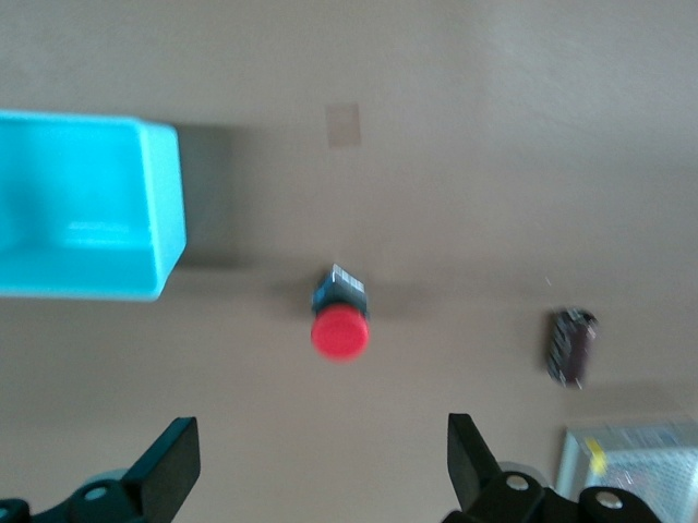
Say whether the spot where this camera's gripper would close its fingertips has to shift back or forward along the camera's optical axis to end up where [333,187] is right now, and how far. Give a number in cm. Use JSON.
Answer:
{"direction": "forward", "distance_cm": 15.4}

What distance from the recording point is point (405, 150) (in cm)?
31.0

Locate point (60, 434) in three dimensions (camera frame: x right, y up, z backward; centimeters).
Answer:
(-27.0, -15.6, -38.8)

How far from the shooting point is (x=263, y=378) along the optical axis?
37.6 centimetres

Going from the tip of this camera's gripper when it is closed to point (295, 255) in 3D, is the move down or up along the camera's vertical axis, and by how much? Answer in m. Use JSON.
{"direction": "up", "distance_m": 0.071}

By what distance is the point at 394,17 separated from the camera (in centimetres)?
27.9

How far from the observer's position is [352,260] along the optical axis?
340 millimetres

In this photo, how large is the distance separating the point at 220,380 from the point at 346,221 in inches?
7.20

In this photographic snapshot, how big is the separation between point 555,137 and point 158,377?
1.248 ft

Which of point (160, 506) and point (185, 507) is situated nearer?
point (160, 506)

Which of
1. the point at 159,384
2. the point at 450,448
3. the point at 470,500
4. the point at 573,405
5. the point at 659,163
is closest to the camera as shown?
the point at 470,500

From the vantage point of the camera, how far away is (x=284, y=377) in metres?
0.377

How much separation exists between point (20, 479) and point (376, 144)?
1.502 ft

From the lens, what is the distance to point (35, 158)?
0.300 m

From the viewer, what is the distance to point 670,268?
35.4 cm

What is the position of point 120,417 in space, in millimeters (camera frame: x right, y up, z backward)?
(-213, -139, -384)

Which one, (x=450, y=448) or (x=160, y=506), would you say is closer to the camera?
(x=160, y=506)

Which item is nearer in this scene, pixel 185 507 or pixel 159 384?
pixel 159 384

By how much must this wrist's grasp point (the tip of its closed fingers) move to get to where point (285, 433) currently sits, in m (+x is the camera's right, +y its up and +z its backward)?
(-0.053, -0.096, -0.235)

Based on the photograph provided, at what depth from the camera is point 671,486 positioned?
0.405 m

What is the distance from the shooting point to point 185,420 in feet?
0.472

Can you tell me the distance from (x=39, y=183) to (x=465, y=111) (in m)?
0.314

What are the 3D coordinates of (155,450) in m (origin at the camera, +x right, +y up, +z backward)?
(-0.058, -0.055, -0.124)

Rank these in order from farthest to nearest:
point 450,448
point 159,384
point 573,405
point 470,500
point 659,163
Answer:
point 573,405 → point 159,384 → point 659,163 → point 450,448 → point 470,500

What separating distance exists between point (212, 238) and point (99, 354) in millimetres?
150

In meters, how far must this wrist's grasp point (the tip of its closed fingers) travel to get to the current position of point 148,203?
0.169

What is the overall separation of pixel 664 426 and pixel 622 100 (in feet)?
1.043
